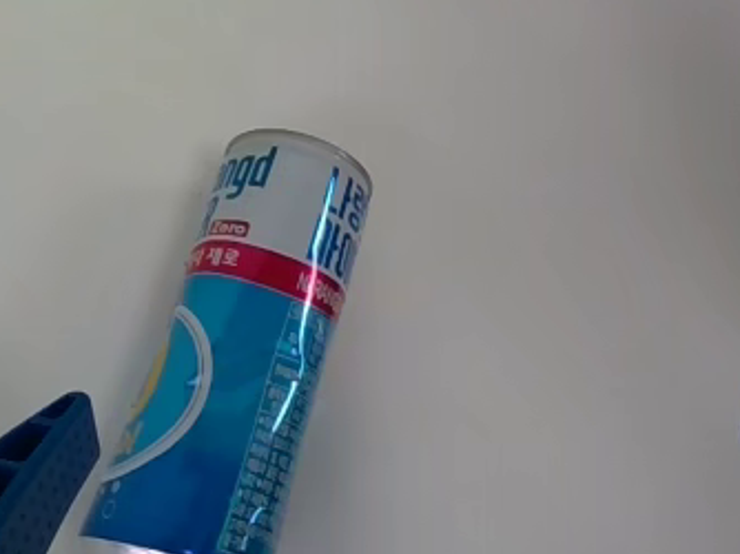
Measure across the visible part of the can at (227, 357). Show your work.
Physical size: about 4.4 cm
Endpoints: (166, 341), (316, 382)
Apparent size = sqrt((316 - 166)^2 + (382 - 341)^2) = 156 px
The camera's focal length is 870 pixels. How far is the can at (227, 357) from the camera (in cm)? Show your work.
Depth = focal length * physical size / apparent size = 870 * 4.4 / 156 = 24.5 cm
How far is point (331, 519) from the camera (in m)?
0.27
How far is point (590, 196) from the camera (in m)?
0.36
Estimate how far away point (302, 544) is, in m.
0.27
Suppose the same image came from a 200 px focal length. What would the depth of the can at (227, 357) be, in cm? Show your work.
Depth = focal length * physical size / apparent size = 200 * 4.4 / 156 = 5.6 cm
